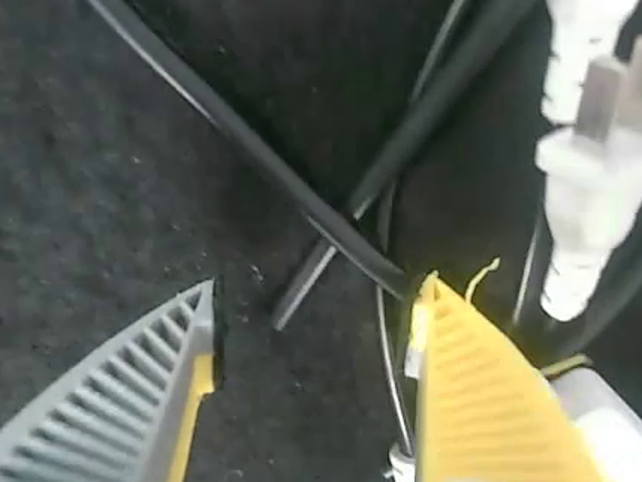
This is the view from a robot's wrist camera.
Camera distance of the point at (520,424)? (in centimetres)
9.6 cm.
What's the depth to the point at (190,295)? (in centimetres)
12.4 cm.
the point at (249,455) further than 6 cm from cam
Yes.
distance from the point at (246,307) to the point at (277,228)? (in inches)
0.7 in.
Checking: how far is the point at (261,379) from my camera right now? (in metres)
0.140 m.
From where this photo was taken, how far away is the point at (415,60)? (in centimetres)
11.6 cm.
